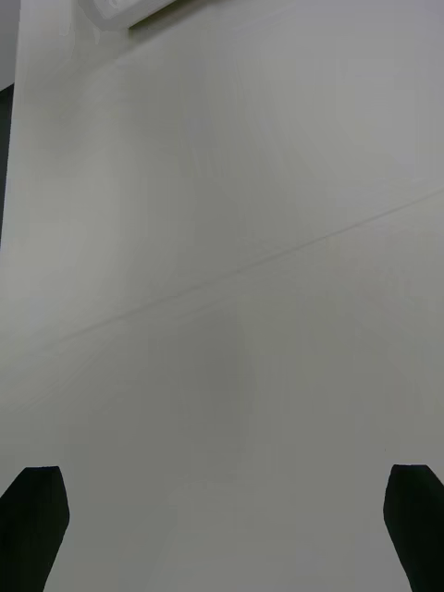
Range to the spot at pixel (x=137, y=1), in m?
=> Around 0.490 meters.
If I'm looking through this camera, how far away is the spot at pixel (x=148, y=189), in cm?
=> Around 39.9 centimeters.
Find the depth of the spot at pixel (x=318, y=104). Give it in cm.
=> Around 36.0 centimeters.
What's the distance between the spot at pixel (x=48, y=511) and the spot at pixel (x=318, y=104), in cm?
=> Around 39.4 centimeters.
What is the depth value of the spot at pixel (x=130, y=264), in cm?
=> Around 36.6 centimeters.
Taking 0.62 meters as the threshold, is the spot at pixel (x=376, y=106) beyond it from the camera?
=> No.
